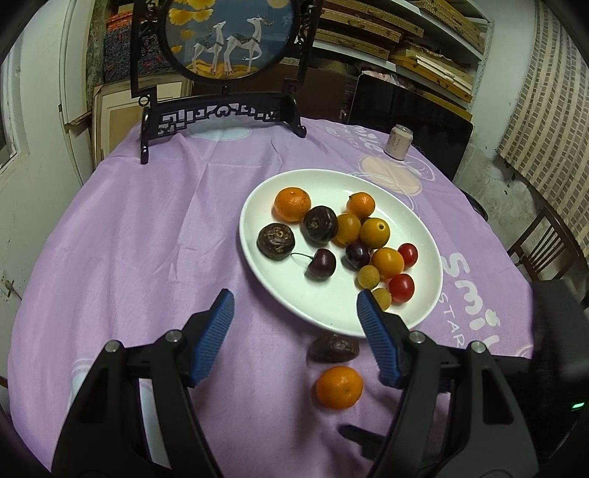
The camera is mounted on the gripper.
nearest pick (pixel <151, 399>, pixel <321, 66>) ... Pixel <151, 399>.
nearest pick (pixel <159, 93>, pixel <375, 263>) ... Pixel <375, 263>.
nearest pick (pixel <258, 158>, pixel <282, 339>) ... Pixel <282, 339>.
estimated depth of pixel <259, 175> ... 36 centimeters.
